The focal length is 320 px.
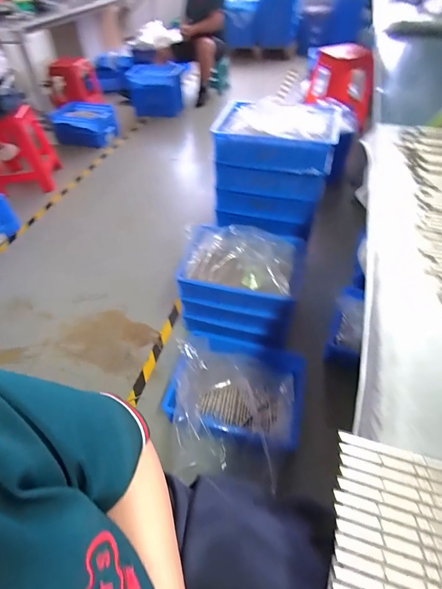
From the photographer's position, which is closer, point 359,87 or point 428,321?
point 428,321

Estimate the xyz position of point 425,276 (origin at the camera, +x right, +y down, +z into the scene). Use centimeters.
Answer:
(28.1, -2.6, 45.6)

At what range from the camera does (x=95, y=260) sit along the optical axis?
201.6cm

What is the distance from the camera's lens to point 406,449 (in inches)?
12.07

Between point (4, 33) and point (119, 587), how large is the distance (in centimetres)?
276.5

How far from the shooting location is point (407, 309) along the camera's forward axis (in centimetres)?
42.2

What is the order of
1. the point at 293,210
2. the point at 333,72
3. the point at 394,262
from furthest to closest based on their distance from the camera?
the point at 333,72
the point at 293,210
the point at 394,262

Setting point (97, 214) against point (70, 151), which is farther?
point (70, 151)

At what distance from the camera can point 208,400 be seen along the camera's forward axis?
1.084 m

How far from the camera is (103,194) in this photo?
1.927 m

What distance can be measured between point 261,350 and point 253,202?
0.554 metres

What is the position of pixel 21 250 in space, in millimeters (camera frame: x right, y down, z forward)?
(-1235, -274, 1861)

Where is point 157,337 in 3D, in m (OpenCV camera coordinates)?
(-0.261, 0.173, 1.269)

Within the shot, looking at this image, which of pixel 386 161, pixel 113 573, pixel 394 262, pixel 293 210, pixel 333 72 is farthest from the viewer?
pixel 333 72

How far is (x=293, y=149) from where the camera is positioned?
3.420ft

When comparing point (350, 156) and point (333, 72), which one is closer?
point (350, 156)

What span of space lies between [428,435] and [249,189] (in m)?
1.015

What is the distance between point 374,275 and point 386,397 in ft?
0.628

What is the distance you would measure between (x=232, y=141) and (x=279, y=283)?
50.8 centimetres

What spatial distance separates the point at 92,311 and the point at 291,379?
874 millimetres

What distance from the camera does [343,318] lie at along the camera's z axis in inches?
46.21

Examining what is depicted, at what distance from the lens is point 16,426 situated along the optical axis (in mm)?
165

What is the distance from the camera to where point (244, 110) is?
114.0 cm
